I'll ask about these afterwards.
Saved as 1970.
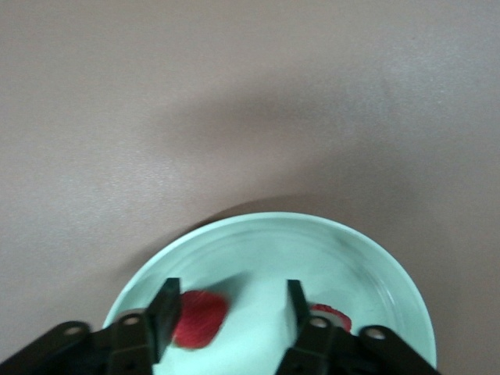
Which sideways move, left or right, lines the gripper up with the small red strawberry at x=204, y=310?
left
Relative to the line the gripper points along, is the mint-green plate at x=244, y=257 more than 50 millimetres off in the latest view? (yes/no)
no
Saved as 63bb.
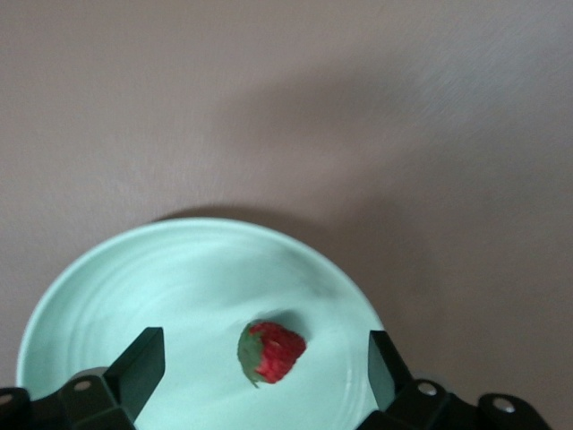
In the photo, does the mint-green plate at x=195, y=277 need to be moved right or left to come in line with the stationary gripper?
right
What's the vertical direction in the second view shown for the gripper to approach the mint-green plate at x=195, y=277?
up
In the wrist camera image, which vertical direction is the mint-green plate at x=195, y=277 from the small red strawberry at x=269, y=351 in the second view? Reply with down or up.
up
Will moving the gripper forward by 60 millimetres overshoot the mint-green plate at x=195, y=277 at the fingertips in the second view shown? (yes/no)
yes
